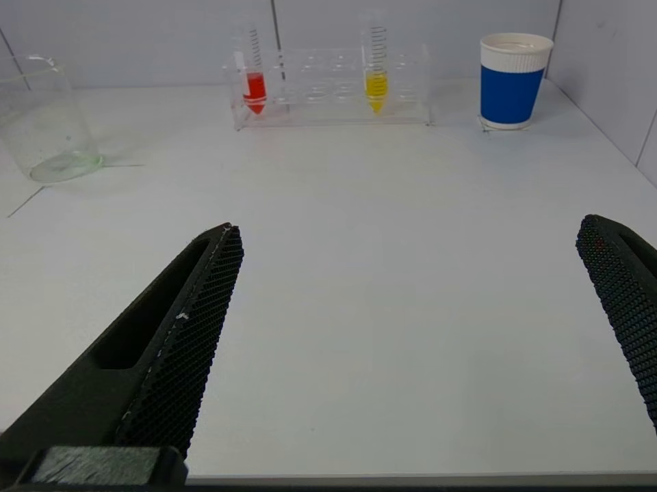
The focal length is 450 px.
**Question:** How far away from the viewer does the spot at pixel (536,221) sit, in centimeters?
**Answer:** 34.9 centimeters

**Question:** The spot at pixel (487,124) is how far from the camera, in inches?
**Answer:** 19.7 inches

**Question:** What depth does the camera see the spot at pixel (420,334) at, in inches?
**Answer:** 10.5 inches

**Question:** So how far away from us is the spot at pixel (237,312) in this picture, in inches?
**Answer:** 11.8 inches

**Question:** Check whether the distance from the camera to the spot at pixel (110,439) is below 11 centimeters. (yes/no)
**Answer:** yes

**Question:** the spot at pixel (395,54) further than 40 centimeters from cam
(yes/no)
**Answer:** yes

